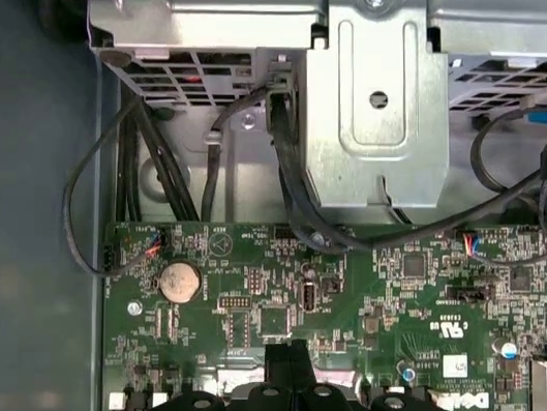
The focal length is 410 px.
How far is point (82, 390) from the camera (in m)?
0.192
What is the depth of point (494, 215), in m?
0.230
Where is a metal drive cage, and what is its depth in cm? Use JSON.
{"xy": [380, 93], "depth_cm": 13.8}
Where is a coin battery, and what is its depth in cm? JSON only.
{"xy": [180, 277], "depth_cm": 20.7}
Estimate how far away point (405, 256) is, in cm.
21.7
